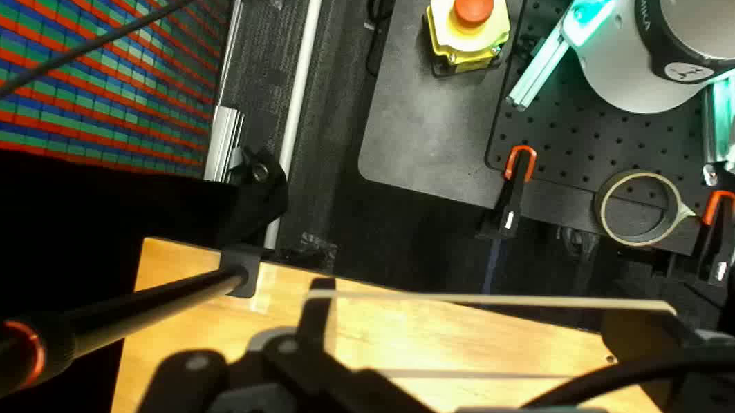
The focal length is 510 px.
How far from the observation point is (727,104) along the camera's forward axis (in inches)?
20.94

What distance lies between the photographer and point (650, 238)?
54.9 centimetres

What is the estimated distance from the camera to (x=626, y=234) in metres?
0.56

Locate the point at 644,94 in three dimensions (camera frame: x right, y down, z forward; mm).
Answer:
(276, -111, 505)

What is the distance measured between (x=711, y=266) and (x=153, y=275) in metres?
0.63

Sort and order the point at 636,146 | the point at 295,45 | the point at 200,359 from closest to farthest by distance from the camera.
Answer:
the point at 200,359 → the point at 636,146 → the point at 295,45

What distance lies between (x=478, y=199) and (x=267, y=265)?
0.26 meters

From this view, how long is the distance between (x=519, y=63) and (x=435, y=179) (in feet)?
0.52

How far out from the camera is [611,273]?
4.492 feet

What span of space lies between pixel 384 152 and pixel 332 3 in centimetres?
99.3

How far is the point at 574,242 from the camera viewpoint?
4.440 feet

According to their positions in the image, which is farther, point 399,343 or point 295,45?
point 295,45

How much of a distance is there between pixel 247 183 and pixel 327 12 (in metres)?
0.53

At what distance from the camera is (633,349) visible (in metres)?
0.14

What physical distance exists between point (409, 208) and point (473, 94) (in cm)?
86.3

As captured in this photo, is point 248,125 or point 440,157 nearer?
point 440,157

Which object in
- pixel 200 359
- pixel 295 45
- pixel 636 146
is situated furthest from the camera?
pixel 295 45

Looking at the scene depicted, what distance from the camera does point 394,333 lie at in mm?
590

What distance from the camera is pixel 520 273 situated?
4.580ft

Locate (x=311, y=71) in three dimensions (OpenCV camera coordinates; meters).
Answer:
(-0.157, -0.381, 1.447)

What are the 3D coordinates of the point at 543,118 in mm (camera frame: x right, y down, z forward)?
(196, -98, 566)

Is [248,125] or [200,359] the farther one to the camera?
[248,125]

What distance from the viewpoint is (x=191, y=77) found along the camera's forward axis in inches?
49.60
